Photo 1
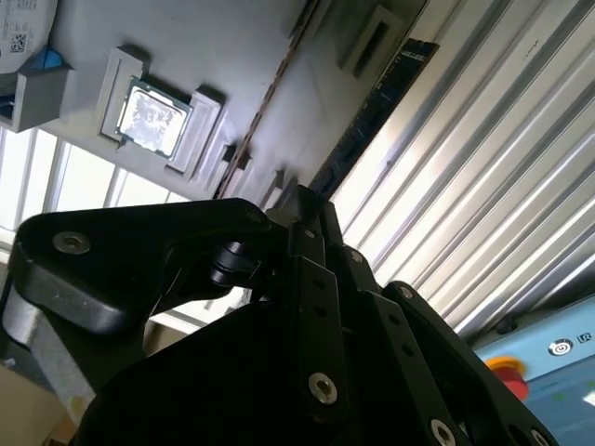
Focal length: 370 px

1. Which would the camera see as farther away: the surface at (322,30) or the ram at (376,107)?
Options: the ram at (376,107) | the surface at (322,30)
the surface at (322,30)
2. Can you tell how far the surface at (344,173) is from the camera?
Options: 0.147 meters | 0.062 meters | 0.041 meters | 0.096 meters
0.147 meters
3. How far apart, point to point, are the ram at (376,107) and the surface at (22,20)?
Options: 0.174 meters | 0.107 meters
0.174 meters
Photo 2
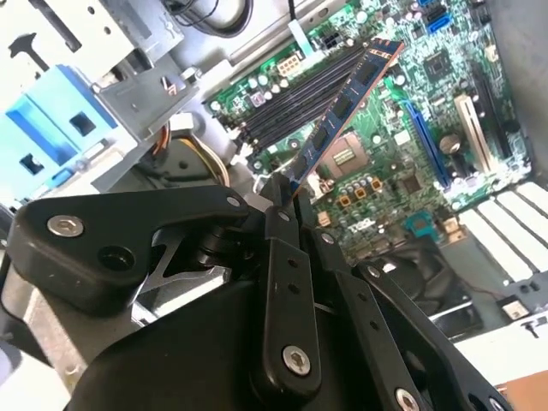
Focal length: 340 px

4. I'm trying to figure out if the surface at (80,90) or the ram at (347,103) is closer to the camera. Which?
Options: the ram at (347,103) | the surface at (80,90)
the ram at (347,103)
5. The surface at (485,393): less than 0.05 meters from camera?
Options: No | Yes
No
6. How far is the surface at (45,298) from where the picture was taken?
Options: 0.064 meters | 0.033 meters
0.064 meters
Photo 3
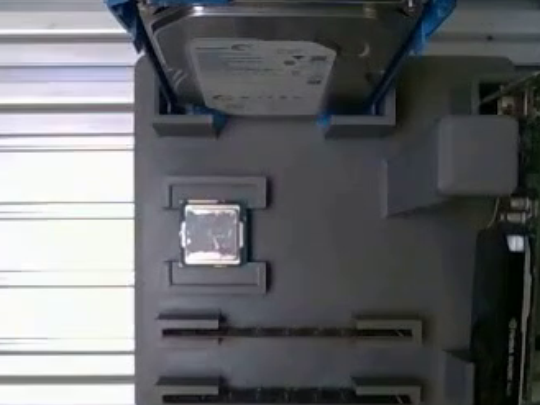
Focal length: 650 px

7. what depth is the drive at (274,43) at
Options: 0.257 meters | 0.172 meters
0.257 meters
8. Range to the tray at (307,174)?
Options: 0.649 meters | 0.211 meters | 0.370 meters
0.370 meters
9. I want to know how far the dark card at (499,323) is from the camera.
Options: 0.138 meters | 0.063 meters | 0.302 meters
0.302 meters
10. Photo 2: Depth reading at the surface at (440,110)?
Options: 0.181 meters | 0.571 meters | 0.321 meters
0.321 meters
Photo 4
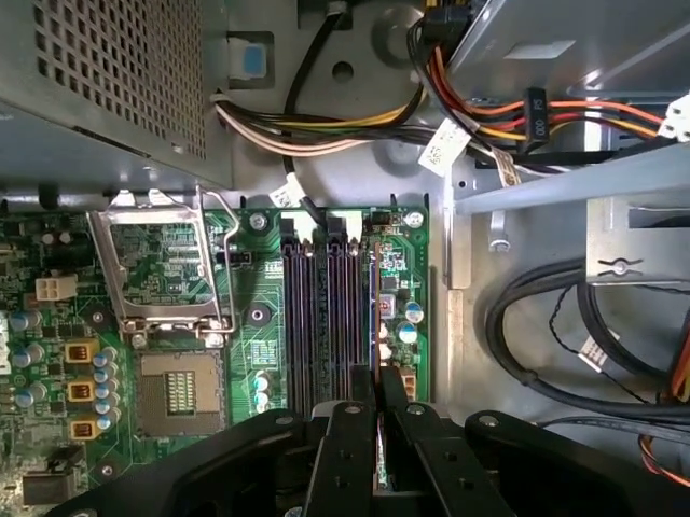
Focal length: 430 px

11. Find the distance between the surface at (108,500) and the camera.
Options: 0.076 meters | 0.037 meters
0.076 meters
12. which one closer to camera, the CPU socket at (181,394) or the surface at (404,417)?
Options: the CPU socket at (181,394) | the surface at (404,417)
the surface at (404,417)
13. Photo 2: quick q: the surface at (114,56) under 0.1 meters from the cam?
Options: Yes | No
No
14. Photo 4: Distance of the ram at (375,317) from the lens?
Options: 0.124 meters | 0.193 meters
0.193 meters
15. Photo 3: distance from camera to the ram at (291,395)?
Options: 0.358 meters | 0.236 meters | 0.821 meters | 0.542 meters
0.358 meters
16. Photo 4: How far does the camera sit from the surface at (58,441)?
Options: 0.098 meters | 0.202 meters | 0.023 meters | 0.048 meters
0.202 meters
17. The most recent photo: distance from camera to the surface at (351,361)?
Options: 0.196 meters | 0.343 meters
0.196 meters
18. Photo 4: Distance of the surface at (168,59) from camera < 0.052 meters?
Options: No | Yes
No
